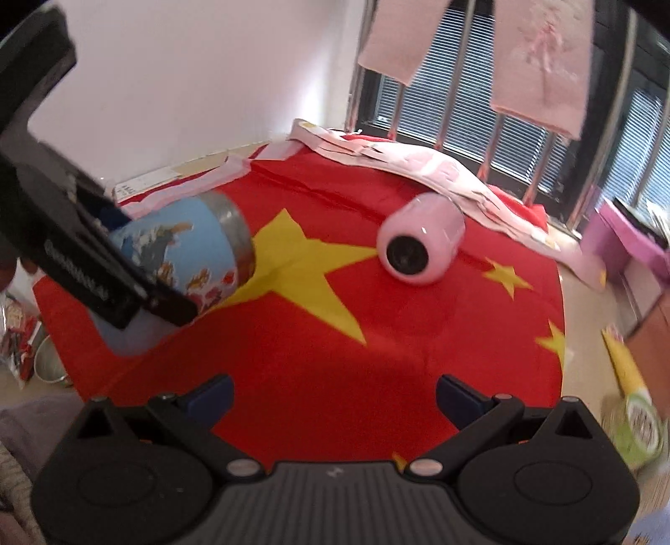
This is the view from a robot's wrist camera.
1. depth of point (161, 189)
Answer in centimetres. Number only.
43.6
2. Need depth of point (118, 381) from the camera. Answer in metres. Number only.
0.191
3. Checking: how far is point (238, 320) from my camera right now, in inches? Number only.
10.1
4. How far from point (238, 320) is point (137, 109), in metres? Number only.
0.478
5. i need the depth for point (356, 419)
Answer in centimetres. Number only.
20.9
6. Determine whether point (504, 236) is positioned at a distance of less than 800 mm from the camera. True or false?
true
